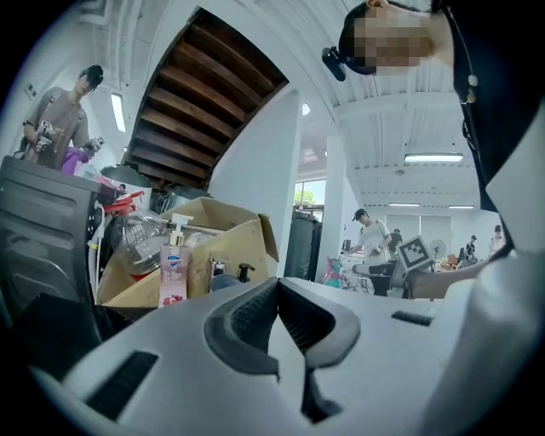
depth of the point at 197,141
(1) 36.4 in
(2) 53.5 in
2
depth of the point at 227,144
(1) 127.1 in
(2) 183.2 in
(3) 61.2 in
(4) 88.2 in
3
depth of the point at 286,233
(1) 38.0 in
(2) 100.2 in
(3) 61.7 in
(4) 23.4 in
1
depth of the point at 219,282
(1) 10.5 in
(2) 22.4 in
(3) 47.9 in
1
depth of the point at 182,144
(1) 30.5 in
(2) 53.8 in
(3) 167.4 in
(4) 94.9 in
2
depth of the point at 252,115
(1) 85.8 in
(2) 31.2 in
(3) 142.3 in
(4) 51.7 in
4
